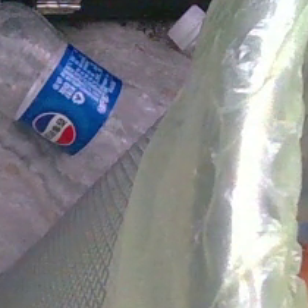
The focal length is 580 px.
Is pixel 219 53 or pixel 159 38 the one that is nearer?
pixel 219 53

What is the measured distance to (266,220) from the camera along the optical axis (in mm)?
67

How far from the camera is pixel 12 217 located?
0.345 meters

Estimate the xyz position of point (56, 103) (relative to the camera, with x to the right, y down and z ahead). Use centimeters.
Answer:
(-5.6, -2.9, 33.0)

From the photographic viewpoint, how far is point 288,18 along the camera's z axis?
80 millimetres

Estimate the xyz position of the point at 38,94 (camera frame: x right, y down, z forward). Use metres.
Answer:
(-0.066, -0.034, 0.328)

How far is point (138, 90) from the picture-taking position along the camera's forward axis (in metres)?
0.426

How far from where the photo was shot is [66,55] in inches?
13.16

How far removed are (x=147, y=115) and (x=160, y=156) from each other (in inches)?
13.35

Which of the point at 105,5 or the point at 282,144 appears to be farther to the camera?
the point at 105,5

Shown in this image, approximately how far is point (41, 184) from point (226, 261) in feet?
1.010

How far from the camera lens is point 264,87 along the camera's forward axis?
0.073 metres

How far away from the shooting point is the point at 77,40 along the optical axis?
1.358 feet

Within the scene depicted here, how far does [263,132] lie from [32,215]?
297 mm

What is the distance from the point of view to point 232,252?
6.5 centimetres
